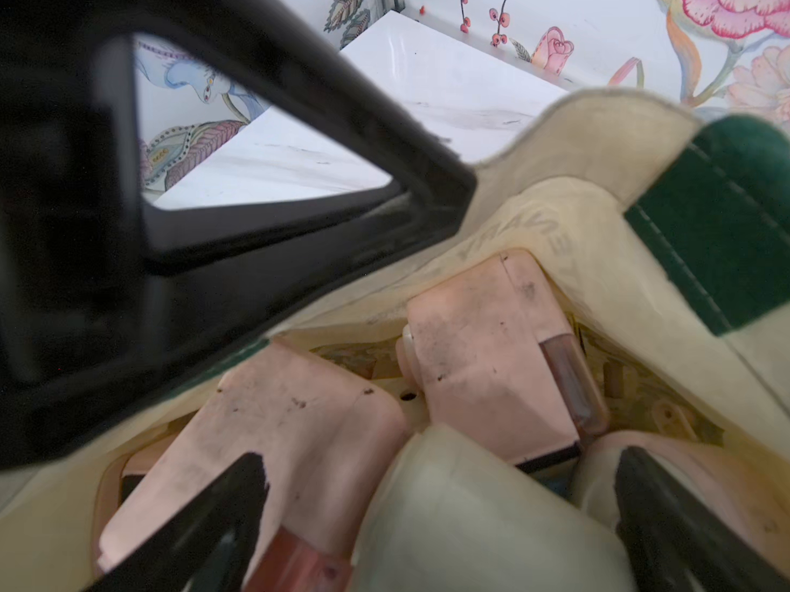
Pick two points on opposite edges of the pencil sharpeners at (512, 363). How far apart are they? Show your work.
Physical size: about 6.0 cm
Edges: (427, 405), (572, 334)
Apparent size = sqrt((572 - 427)^2 + (405 - 334)^2) = 161 px
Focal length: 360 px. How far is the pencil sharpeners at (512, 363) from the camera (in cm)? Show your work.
Depth = focal length * physical size / apparent size = 360 * 6.0 / 161 = 13.4 cm
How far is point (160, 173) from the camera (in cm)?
44.2
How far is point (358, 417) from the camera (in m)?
0.114
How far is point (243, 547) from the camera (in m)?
0.085
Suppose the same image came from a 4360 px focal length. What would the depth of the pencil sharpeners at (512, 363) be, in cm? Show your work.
Depth = focal length * physical size / apparent size = 4360 * 6.0 / 161 = 162.5 cm
